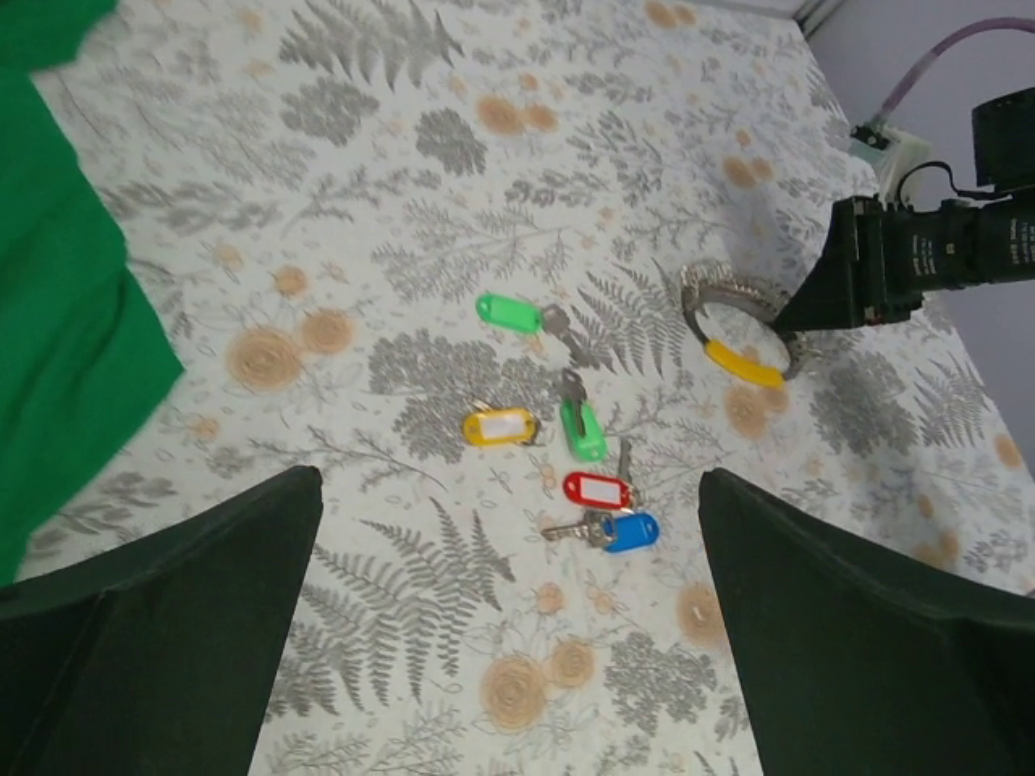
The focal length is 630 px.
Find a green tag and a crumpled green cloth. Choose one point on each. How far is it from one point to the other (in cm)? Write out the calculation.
Green tag: pixel (515, 312), depth ~ 44.1 cm
Crumpled green cloth: pixel (65, 324), depth ~ 29.4 cm
Difference across the image ~ 21.2 cm
Depth difference = 44.1 - 29.4 = 14.7 cm
Distance = sqrt(difference across the image**2 + depth difference**2) = sqrt(21.2**2 + 14.7**2) = 25.8 cm
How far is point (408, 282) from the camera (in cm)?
41.9
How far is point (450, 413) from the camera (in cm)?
39.8
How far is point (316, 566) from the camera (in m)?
0.333
